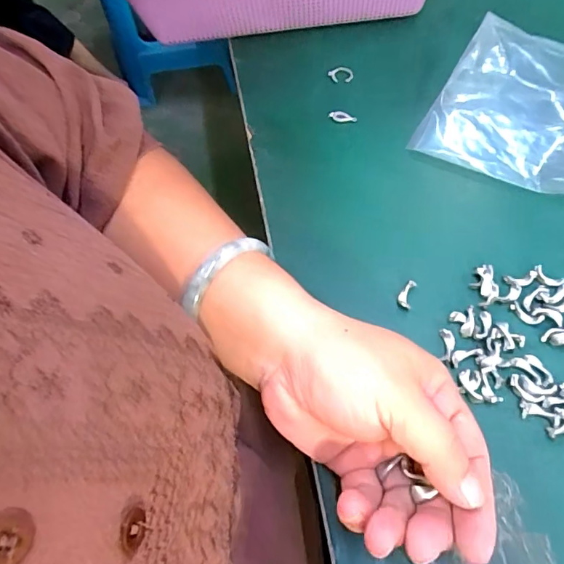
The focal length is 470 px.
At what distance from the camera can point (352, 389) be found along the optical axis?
193mm

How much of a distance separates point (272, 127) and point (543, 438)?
277 mm

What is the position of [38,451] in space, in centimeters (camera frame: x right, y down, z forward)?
(-7.3, 5.0, 15.7)

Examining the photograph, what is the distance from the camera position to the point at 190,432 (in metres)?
0.20

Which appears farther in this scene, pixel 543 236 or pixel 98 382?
pixel 543 236

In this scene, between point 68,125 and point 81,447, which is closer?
point 81,447

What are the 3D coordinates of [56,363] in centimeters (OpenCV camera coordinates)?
(-7.4, 2.5, 16.9)

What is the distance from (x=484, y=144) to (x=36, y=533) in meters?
0.32

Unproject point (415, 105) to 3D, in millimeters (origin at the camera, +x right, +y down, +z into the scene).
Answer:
(108, -144, 353)

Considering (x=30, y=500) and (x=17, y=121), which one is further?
(x=17, y=121)

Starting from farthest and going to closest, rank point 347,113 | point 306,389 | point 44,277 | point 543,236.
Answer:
point 347,113, point 543,236, point 306,389, point 44,277

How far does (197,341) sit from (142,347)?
0.03 metres

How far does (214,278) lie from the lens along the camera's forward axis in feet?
0.78

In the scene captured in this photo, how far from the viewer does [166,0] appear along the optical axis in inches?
13.50

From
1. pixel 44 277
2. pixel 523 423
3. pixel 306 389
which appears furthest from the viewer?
pixel 523 423

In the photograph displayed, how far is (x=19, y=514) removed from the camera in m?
0.15

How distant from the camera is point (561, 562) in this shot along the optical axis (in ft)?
0.73

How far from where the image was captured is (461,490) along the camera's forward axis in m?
0.19

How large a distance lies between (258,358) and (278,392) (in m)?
0.02

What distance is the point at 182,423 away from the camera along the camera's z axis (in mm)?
195

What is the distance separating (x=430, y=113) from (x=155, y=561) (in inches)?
12.53

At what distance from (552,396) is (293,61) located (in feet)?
1.05

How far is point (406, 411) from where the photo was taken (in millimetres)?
190
